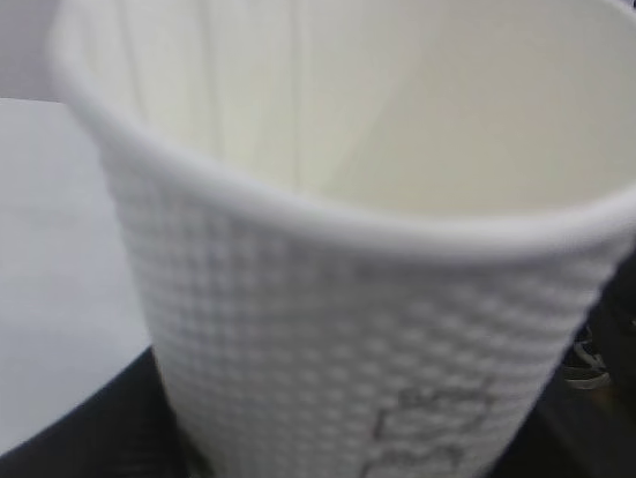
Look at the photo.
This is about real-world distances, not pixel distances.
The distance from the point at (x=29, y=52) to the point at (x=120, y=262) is 0.277 m.
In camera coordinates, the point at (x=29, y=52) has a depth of 0.537 m.
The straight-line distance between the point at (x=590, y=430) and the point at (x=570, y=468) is 0.008 m.
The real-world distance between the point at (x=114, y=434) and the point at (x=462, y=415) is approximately 0.047 m.
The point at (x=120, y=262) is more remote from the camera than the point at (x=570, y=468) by 0.319 m.
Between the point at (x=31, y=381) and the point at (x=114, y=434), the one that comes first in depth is the point at (x=114, y=434).
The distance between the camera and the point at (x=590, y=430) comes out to 0.079 m.
